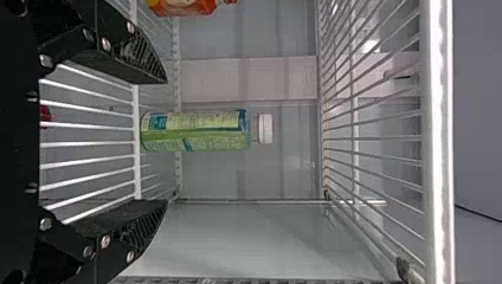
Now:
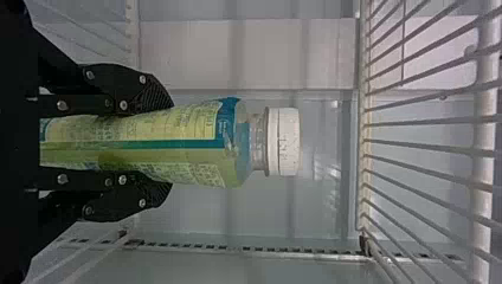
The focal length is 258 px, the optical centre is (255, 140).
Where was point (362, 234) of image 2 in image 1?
[326, 189]
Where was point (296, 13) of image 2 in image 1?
[280, 52]
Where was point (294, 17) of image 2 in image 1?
[279, 55]
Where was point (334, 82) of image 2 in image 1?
[305, 95]
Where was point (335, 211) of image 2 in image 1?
[310, 179]
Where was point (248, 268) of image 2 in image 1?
[255, 207]
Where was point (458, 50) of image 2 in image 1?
[380, 73]
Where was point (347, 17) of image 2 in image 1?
[311, 55]
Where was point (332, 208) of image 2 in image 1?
[308, 178]
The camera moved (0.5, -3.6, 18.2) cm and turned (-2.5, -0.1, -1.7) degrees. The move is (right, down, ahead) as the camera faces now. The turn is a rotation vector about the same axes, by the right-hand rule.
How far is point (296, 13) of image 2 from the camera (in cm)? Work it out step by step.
Same point in image 1: (280, 52)
Lens distortion: small
Without the rotation = (280, 52) rotated by (2.5, 0.1, 1.7) degrees = (284, 40)
Shift in y = 40 - 13 = 27 px
Pixels from centre = 40 - 140 = -100 px
Depth = (focal length × move down - pixels from centre × move ahead) / shift = (258 × (-3.6) - (-100) × 18.2) / 27 = (-928.8 - (-1820)) / 27 = 891.2 / 27 = 33.0 cm
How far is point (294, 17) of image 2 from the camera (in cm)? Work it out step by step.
Same point in image 1: (279, 55)
Lens distortion: small
Without the rotation = (279, 55) rotated by (2.5, 0.1, 1.7) degrees = (283, 43)
Shift in y = 43 - 17 = 26 px
Pixels from centre = 43 - 140 = -97 px
Depth = (focal length × move down - pixels from centre × move ahead) / shift = (258 × (-3.6) - (-97) × 18.2) / 26 = (-928.8 - (-1765.4)) / 26 = 836.6 / 26 = 32.2 cm
